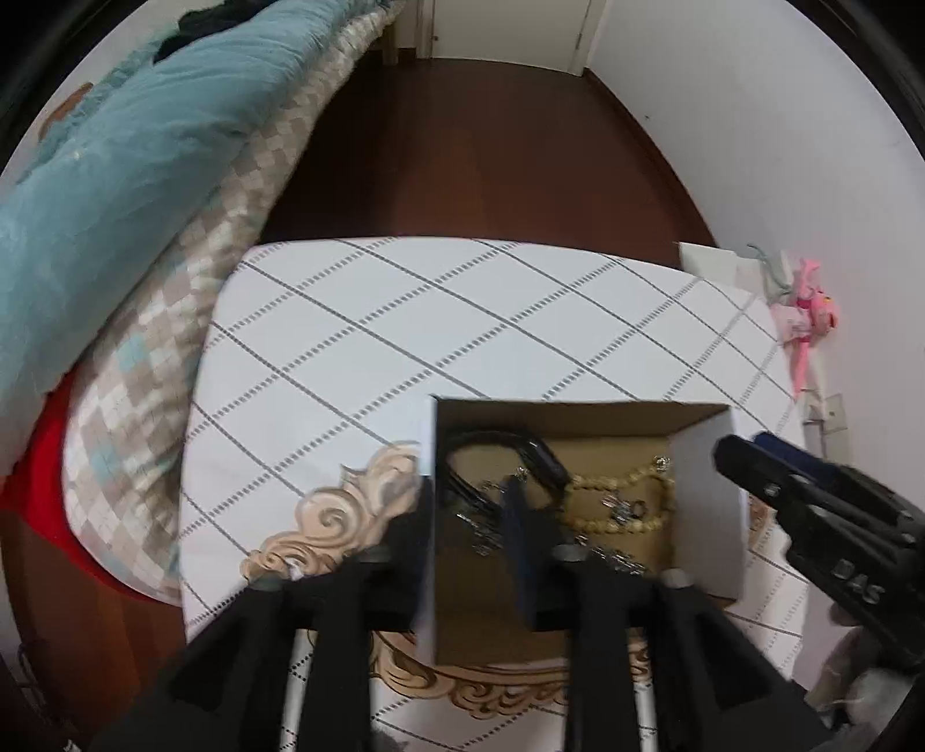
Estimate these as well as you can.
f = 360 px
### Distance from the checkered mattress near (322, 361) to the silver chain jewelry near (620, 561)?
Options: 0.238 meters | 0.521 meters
0.238 meters

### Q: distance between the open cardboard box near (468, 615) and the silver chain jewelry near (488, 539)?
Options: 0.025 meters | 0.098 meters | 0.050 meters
0.050 meters

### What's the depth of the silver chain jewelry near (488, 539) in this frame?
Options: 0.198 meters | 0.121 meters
0.198 meters

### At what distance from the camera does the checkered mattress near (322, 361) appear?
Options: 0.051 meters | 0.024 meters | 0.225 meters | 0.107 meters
0.225 meters

